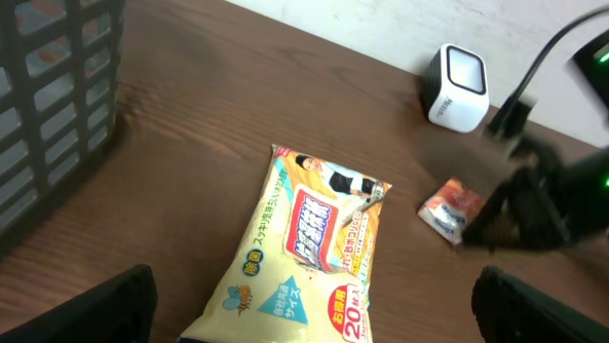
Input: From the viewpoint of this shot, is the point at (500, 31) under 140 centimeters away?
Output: Yes
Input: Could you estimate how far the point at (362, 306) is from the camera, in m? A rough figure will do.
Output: Depth: 0.23 meters.
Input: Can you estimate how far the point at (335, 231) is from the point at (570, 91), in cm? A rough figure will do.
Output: It comes to 63 centimeters.
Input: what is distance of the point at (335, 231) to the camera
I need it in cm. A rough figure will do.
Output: It's 28 centimeters away.
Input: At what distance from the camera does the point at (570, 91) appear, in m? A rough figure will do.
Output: It's roughly 0.62 meters from the lens.
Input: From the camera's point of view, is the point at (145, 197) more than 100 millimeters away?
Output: Yes
